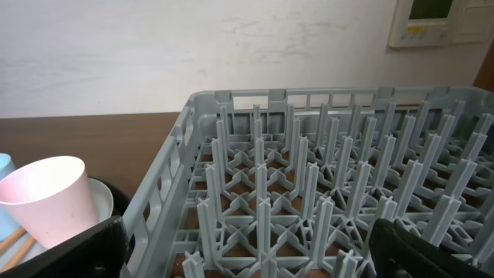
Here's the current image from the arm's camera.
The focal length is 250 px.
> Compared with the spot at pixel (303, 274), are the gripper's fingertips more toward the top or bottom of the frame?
top
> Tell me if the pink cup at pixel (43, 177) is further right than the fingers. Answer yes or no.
no
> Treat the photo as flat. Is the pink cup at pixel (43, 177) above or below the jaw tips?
above
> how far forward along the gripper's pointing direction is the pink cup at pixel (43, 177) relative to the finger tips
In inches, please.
6.5 inches
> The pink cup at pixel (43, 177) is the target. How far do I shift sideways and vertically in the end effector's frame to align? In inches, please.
left: 9.1 inches, then down: 3.4 inches
